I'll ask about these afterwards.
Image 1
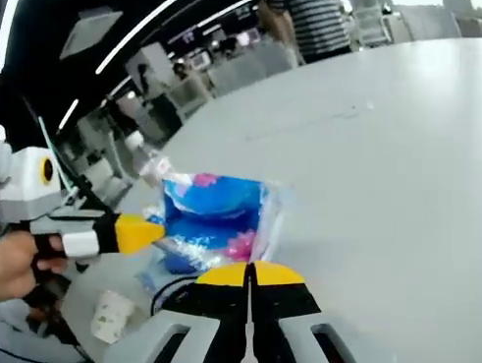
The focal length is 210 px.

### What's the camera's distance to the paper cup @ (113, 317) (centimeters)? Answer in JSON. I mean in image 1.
{"answer_cm": 20.6}

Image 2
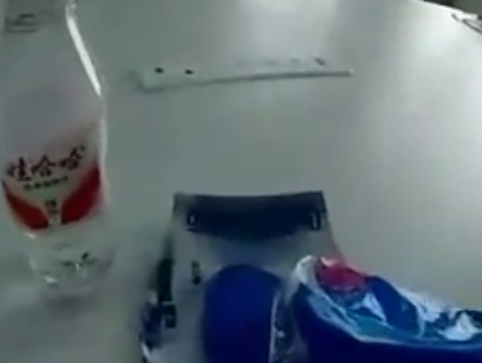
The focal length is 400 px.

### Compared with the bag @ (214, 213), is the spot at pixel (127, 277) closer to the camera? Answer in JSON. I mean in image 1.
{"answer": false}

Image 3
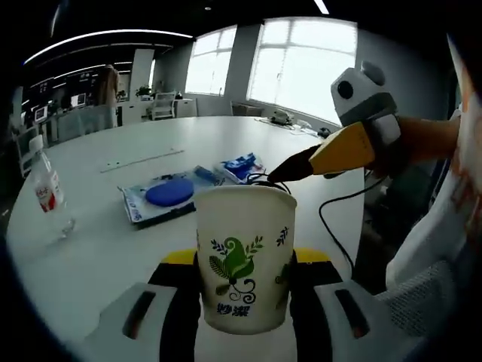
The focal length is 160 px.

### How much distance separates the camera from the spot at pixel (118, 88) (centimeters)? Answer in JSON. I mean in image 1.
{"answer_cm": 387.2}

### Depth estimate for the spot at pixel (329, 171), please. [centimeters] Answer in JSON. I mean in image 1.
{"answer_cm": 29.9}

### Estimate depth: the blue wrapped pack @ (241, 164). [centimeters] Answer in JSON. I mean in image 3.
{"answer_cm": 42.1}

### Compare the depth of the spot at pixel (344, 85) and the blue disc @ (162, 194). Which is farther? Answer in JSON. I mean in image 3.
{"answer": "blue disc @ (162, 194)"}

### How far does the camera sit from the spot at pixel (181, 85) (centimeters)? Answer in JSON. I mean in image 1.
{"answer_cm": 237.1}

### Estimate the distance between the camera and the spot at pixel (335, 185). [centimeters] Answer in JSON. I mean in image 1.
{"answer_cm": 27.1}

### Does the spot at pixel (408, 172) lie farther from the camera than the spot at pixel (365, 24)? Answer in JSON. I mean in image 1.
{"answer": false}

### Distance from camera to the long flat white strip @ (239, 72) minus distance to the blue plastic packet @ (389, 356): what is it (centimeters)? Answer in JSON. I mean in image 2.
{"answer_cm": 29.2}

